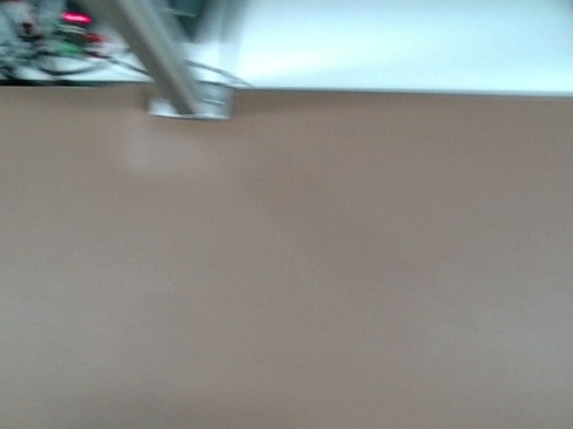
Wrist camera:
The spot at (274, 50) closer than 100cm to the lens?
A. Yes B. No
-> A. Yes
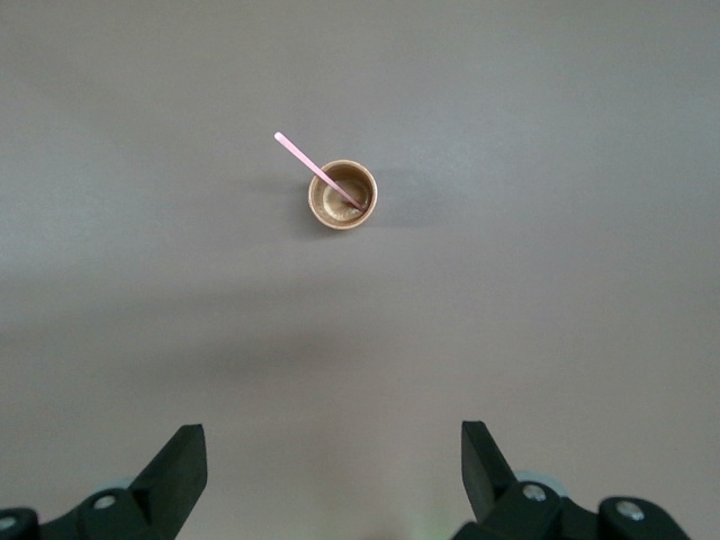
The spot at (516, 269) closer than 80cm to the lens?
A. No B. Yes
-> B. Yes
